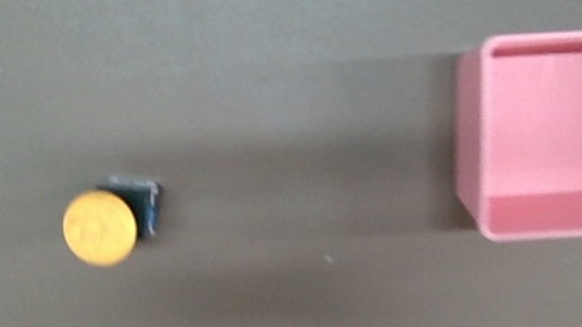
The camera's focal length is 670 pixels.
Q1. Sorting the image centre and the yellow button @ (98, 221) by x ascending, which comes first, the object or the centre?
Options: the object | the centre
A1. the object

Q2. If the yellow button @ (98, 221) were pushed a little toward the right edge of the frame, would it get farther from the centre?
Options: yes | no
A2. no

